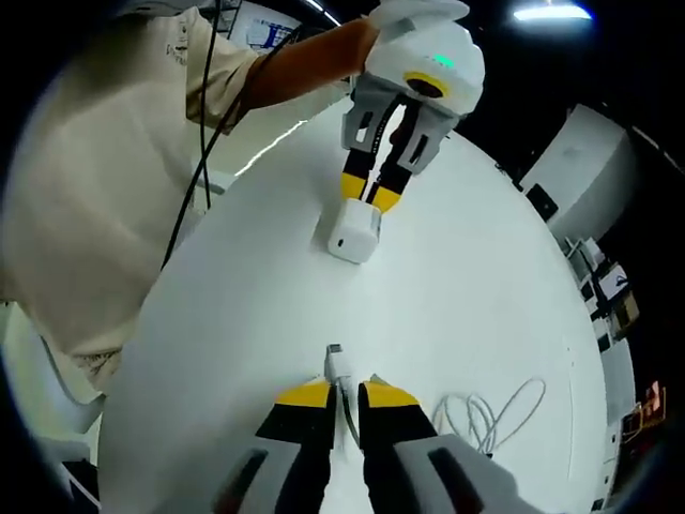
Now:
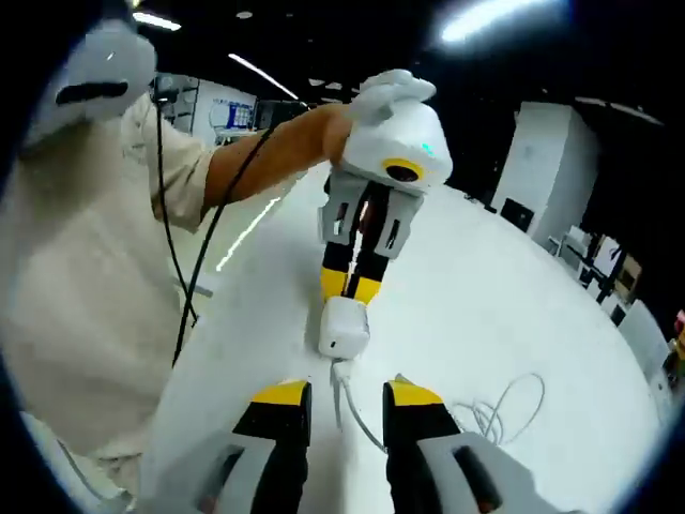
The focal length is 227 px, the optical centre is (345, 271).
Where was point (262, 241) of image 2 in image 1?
[287, 145]
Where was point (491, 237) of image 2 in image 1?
[512, 209]
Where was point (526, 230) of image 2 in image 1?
[546, 220]
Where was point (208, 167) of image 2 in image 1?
[247, 72]
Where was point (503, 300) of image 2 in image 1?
[509, 267]
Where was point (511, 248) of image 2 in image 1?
[527, 227]
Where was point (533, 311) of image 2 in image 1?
[534, 290]
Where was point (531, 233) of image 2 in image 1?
[550, 225]
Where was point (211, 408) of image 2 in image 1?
[202, 289]
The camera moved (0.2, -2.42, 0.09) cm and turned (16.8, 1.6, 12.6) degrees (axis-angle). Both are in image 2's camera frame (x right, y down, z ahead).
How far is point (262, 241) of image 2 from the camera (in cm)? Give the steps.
In image 1: (287, 145)
Lens distortion: too large to triangulate
Depth by eye ≈ 29.4 cm
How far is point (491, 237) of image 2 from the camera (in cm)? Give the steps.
In image 1: (512, 209)
Lens distortion: too large to triangulate
Depth by eye ≈ 63.8 cm
